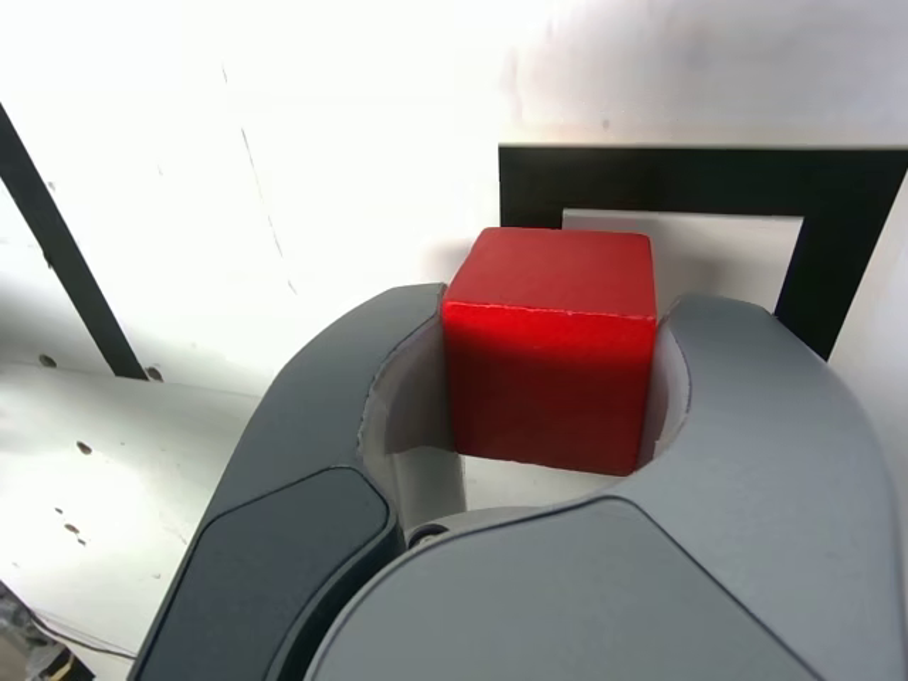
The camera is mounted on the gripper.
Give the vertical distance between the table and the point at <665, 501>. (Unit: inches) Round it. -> 4 inches
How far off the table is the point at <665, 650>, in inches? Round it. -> 5 inches
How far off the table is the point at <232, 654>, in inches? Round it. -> 5 inches
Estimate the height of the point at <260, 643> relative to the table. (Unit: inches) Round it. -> 5 inches
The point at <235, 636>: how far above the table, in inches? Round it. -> 5 inches
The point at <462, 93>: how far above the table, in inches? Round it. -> 0 inches
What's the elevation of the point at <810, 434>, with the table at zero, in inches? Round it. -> 4 inches
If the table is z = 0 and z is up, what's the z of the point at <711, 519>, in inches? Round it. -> 4 inches
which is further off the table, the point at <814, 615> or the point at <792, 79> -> The point at <814, 615>
